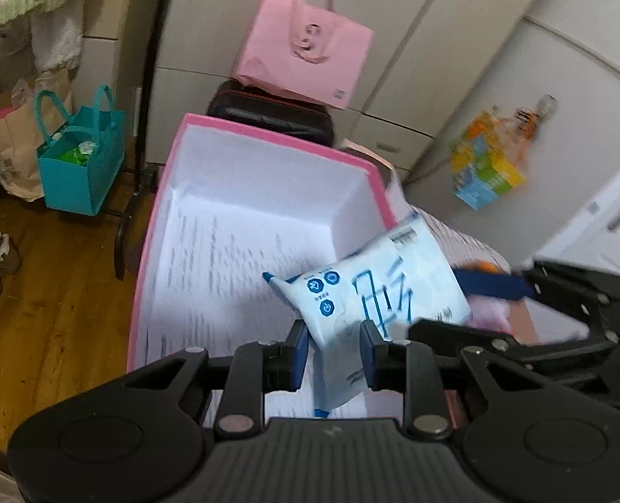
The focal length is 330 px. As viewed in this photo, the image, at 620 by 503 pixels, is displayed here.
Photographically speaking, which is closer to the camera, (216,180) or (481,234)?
(216,180)

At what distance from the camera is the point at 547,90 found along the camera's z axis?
0.732 meters

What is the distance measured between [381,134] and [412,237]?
3.573 ft

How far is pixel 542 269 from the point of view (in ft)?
0.598

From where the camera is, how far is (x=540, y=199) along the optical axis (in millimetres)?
748

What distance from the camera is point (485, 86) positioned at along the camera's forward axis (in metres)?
0.985

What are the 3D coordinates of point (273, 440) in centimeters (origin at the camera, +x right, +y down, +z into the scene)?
(-0.7, 3.6, 5.6)

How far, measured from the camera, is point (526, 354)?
0.382ft

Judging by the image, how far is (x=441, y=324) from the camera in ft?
0.488

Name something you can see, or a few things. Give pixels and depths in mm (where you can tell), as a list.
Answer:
- small bag (81, 171): 672 mm
- box (159, 225)

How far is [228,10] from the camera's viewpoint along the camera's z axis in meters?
0.710

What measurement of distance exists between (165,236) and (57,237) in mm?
937

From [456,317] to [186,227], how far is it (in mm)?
271

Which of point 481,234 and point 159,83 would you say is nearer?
point 159,83

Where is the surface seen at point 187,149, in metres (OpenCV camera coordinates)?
(-0.122, -0.101, 0.303)

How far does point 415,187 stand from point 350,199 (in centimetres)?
106.6

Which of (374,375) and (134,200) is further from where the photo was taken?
(134,200)

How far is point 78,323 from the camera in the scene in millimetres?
793
